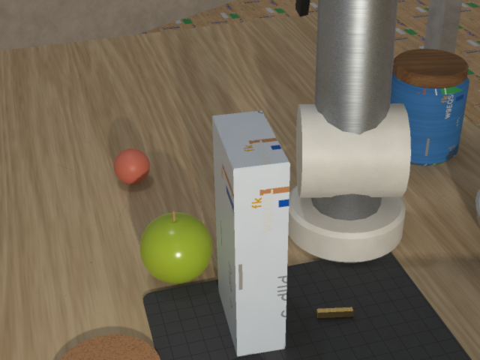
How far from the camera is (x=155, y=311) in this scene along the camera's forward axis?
642 millimetres

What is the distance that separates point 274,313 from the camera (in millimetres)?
577

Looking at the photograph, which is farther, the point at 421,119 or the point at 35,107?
the point at 35,107

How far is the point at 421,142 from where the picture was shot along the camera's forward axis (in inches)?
32.62

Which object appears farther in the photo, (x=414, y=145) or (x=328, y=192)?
(x=414, y=145)

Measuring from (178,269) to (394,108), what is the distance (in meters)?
0.245

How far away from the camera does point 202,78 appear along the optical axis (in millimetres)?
1069

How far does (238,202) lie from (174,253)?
0.143 metres

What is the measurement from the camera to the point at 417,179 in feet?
2.707

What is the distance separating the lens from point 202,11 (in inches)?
148.32

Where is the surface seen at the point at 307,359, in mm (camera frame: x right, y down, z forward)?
(55, 145, 591)

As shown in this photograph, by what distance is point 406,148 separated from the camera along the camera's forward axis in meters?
0.649

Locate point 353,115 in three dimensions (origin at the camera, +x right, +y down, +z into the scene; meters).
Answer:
(0.100, -0.057, 0.644)

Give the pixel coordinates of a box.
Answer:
(251, 229)

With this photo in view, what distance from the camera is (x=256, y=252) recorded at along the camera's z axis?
0.541 m

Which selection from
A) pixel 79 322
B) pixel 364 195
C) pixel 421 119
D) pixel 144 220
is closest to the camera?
pixel 79 322

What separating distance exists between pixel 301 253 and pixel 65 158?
0.329 metres

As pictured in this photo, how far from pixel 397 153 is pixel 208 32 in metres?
0.651
